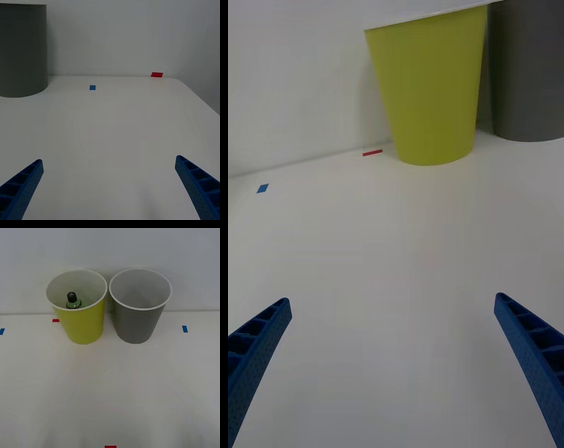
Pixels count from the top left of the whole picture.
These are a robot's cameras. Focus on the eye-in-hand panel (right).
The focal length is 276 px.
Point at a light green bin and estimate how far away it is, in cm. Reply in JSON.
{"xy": [431, 91], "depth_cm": 43.7}
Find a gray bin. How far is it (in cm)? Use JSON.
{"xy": [529, 70], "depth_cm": 45.8}
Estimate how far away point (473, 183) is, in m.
0.444
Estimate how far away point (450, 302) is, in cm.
27.3
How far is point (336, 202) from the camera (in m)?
0.473
